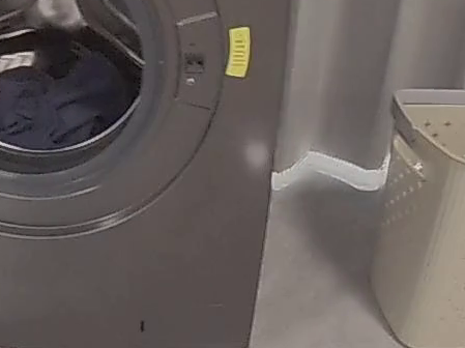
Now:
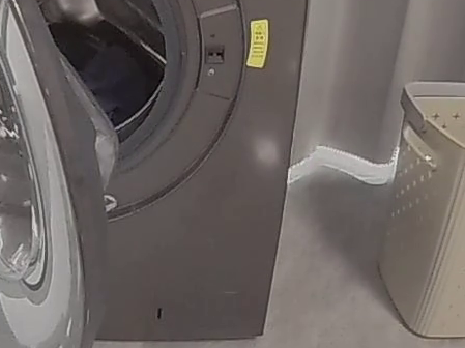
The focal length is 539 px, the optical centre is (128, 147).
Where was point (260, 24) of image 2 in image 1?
[241, 32]
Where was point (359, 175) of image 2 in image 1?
[350, 181]
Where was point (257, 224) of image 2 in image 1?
[241, 234]
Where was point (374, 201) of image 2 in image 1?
[365, 208]
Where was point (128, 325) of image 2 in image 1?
[111, 338]
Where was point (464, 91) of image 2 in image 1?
[455, 98]
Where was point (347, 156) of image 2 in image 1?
[338, 162]
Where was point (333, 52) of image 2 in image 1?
[324, 57]
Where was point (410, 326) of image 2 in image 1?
[400, 339]
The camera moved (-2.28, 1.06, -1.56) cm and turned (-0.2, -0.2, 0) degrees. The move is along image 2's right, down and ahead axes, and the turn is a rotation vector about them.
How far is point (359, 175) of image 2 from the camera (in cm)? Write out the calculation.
Same point in image 1: (350, 181)
Lens distortion: too large to triangulate
Depth: about 125.2 cm
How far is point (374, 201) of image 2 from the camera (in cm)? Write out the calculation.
Same point in image 1: (365, 208)
Lens distortion: too large to triangulate
Depth: about 115.1 cm
